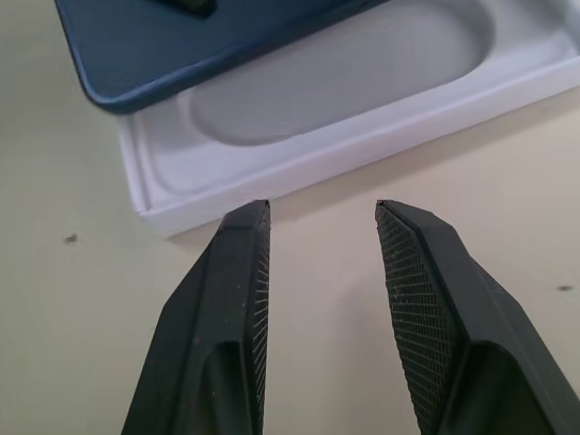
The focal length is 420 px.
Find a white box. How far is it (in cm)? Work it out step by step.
Location: (489, 41)
Opposite edges: (128, 178), (579, 4)
Size in the image = √((579 - 128)² + (178 - 4)²) = 483 px
Real size ≈ 18.6 cm
Distance = focal length · real size / size in the image = 420 · 18.6 / 483 = 16.2 cm
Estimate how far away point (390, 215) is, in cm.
8.8
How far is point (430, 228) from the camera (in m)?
0.076
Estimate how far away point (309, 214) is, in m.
0.144
